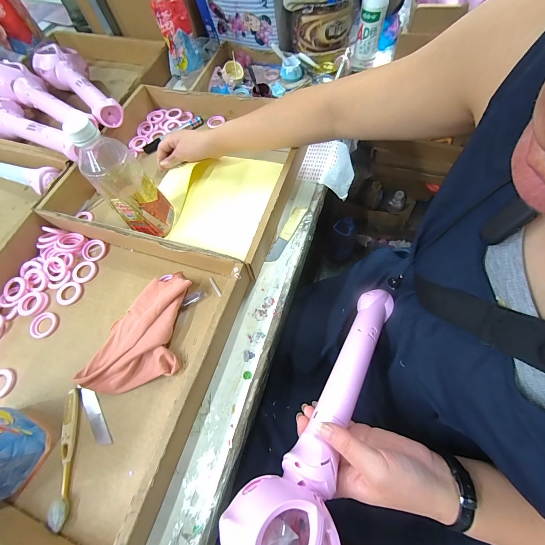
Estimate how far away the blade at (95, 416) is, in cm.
33.8
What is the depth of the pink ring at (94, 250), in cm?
44.4
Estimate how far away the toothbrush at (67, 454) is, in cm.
31.5
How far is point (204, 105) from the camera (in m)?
0.450
